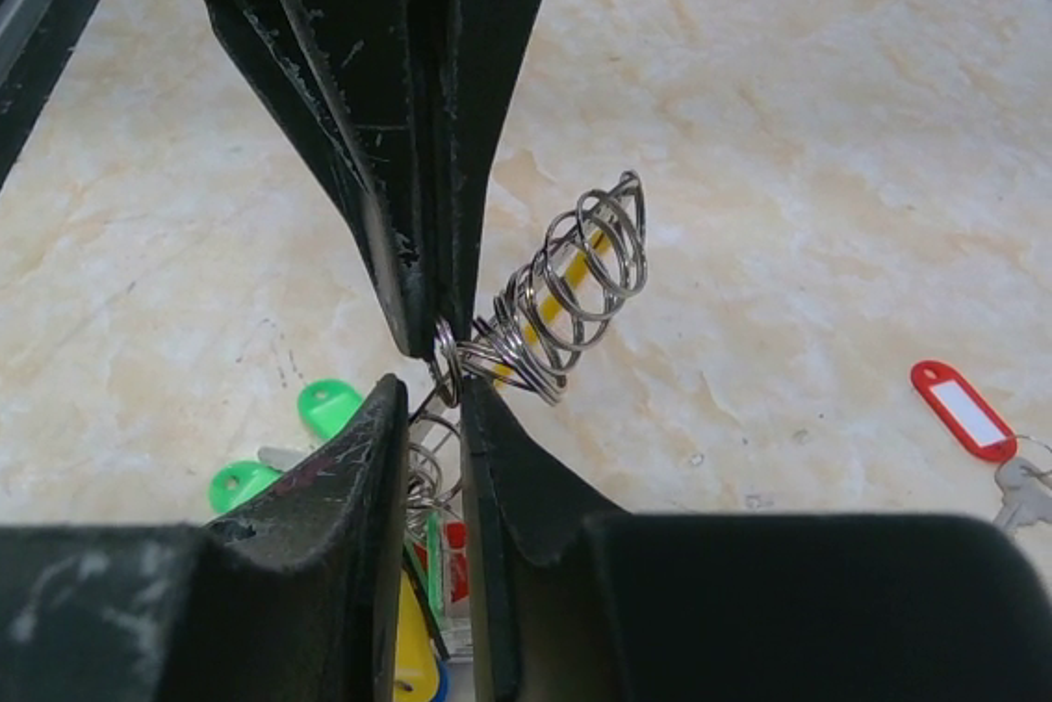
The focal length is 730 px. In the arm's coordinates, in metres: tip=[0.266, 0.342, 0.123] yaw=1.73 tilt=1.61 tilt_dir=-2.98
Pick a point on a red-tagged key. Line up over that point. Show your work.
Red-tagged key: at (950, 396)
Where the gripper would land: (440, 394)
Offset right in the picture ≈ 0.225 m
Offset up in the picture ≈ 0.083 m
Picture right, in the arm's axes = (cos(yaw), sin(yaw)) = (cos(1.73), sin(1.73)) = (-0.159, 0.987)
Picture up, in the arm's axes = (-sin(yaw), cos(yaw)) = (-0.987, -0.159)
Move = offset right × picture right + offset up × picture up = 0.225 × (-0.159, 0.987) + 0.083 × (-0.987, -0.159) = (-0.118, 0.209) m
Goal = tip + move = (0.266, 0.342) + (-0.118, 0.209) = (0.148, 0.551) m
Distance to move = √((-0.118)² + 0.209²) = 0.240 m
Already lined up (within 0.02 m)? 0.240 ≥ 0.02, so no
